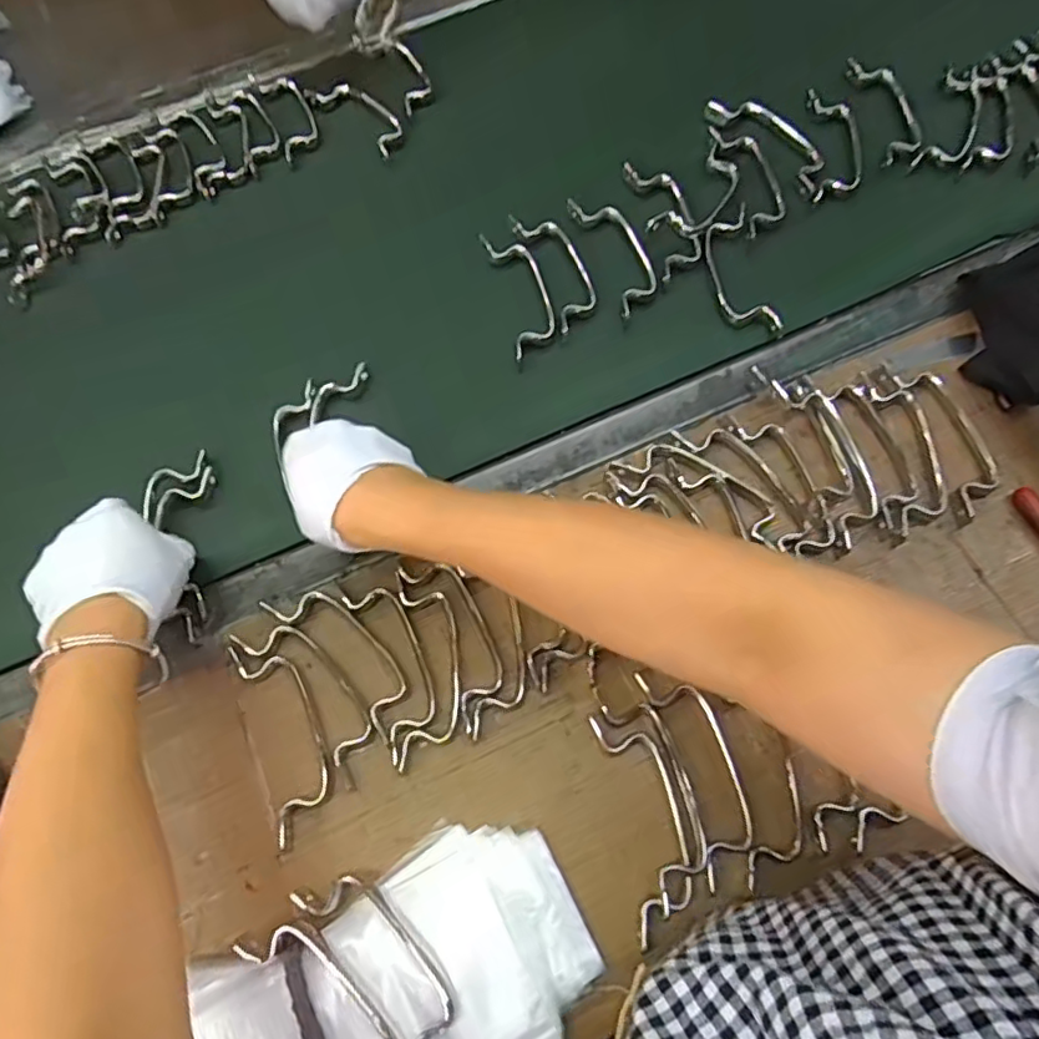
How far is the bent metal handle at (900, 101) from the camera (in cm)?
63.1
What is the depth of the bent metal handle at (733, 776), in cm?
42.5
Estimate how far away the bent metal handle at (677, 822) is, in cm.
41.4
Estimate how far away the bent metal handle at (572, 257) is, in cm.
57.7
